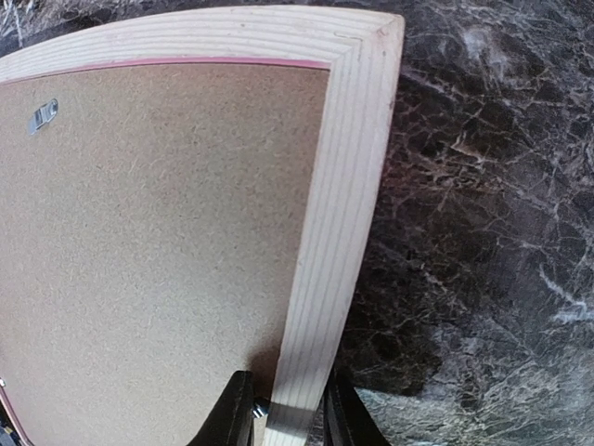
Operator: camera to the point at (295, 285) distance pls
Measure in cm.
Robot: 7.8 cm
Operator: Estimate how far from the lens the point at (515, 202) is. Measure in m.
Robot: 0.072 m
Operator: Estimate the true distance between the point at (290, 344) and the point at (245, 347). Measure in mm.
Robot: 22 mm
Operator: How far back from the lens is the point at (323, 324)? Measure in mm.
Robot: 77 mm
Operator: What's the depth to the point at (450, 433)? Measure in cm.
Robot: 9.0 cm
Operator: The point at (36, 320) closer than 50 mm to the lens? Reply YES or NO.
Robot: NO
